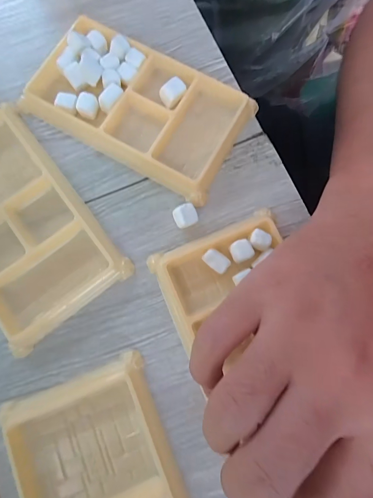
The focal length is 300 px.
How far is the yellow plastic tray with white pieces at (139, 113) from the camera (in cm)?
19.0
